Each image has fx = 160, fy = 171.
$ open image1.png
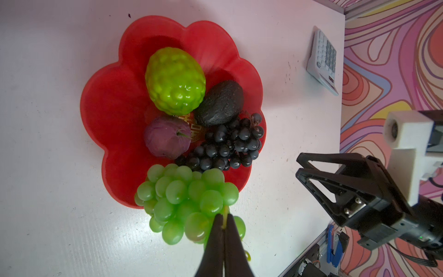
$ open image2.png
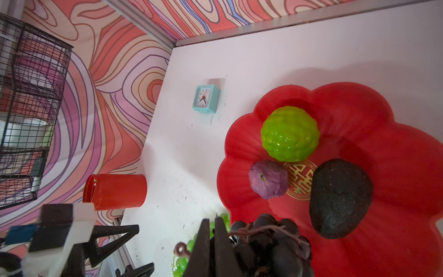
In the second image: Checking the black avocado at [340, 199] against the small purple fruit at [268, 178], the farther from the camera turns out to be the small purple fruit.
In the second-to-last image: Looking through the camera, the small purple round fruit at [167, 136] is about 0.192 meters away.
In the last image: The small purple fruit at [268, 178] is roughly 0.057 meters across.
